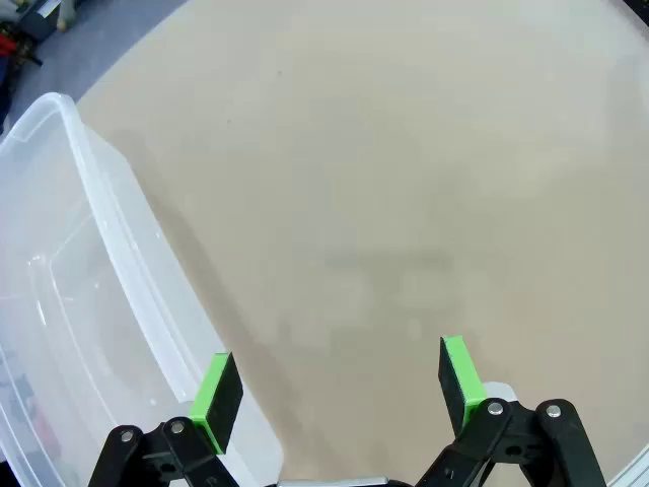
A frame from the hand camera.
1. Depth comparison between the point at <509, 363> and the point at <357, 116>: which is farther?
the point at <357, 116>
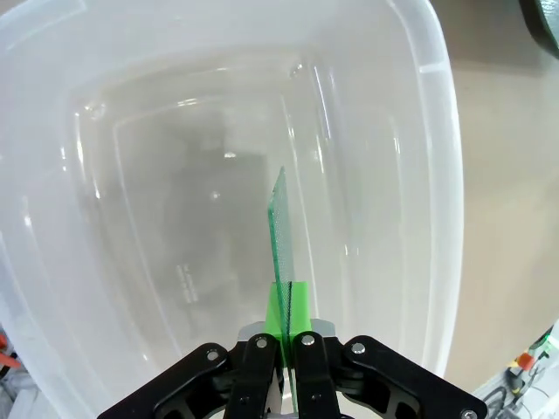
2. Depth comparison between the point at <428, 65> and the box floor near <175, 226>: which is farther?
the box floor near <175, 226>
